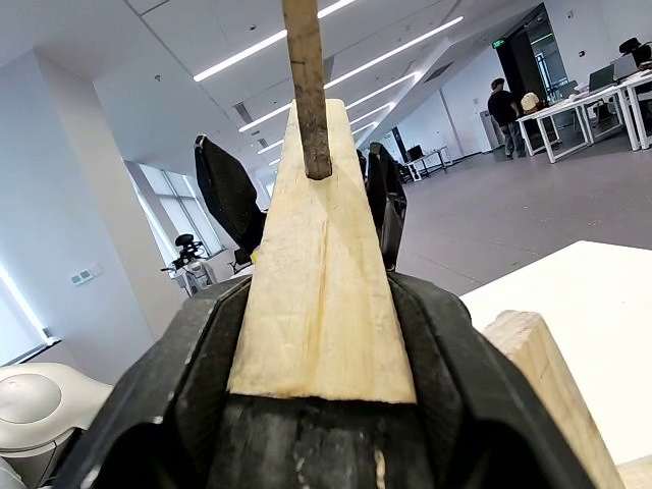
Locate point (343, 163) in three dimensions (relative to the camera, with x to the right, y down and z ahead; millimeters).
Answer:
(8, -40, 121)

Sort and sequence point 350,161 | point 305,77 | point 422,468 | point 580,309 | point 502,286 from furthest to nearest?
point 502,286
point 580,309
point 350,161
point 305,77
point 422,468

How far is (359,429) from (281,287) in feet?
0.124

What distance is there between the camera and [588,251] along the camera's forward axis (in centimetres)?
62.0

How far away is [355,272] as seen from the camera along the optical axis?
0.084 meters

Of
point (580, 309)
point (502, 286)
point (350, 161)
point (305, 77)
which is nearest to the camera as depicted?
point (305, 77)

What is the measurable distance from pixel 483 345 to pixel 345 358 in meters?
0.028

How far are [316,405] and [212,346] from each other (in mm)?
25

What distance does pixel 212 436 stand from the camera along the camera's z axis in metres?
0.062

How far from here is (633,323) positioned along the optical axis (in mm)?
409

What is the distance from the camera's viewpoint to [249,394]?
65 mm

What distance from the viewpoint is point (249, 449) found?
0.061 meters

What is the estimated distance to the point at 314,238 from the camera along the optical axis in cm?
9.3

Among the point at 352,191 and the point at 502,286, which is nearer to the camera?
the point at 352,191

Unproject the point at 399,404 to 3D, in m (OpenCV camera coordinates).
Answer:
(0.016, 0.029, 0.063)

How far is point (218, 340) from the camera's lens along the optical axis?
67mm

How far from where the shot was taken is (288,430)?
0.203 ft

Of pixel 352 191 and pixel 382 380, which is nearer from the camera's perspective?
pixel 382 380

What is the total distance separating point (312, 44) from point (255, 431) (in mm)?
94

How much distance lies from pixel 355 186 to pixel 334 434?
7.7cm

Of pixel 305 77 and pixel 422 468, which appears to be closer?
pixel 422 468

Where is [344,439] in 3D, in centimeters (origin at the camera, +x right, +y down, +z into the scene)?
(0.4, 3.4, 6.1)
